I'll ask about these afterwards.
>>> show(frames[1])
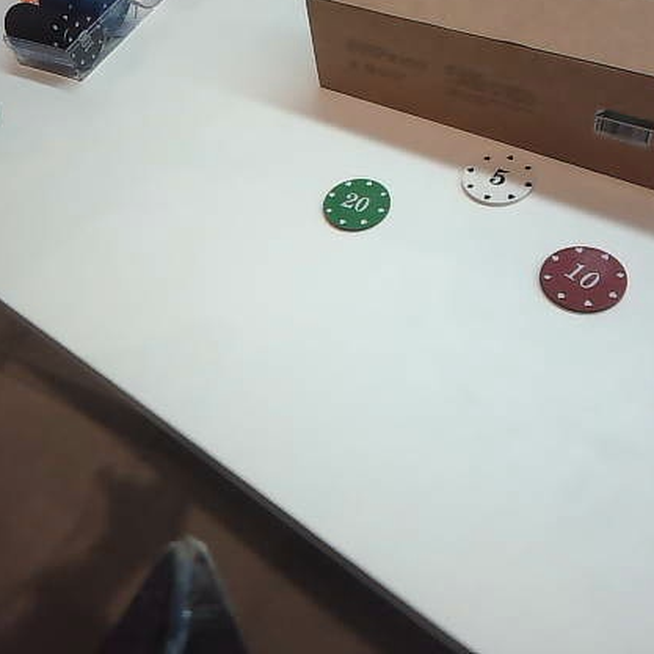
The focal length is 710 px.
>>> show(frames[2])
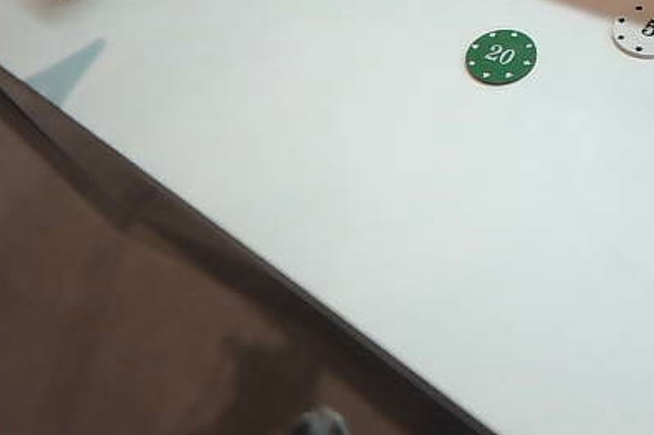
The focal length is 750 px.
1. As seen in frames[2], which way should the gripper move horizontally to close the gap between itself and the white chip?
right
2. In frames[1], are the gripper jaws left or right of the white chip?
left
